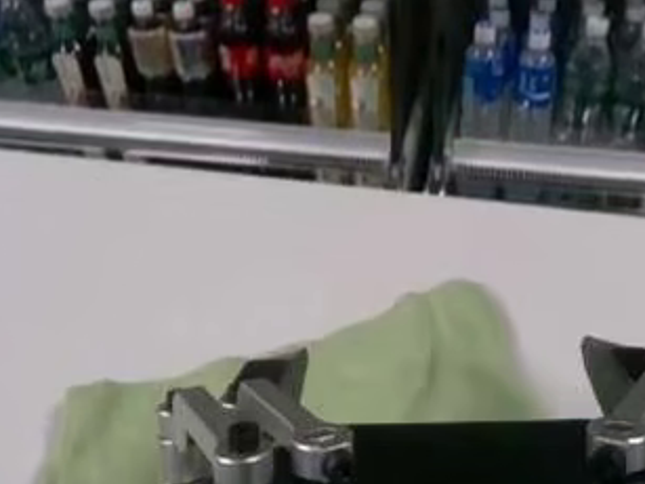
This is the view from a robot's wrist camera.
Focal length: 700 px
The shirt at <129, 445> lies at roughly 246 mm from the camera.
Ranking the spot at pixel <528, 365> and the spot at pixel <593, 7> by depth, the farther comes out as the spot at pixel <593, 7>.
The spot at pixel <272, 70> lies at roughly 1114 mm from the camera.
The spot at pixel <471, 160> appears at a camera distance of 1025 mm.
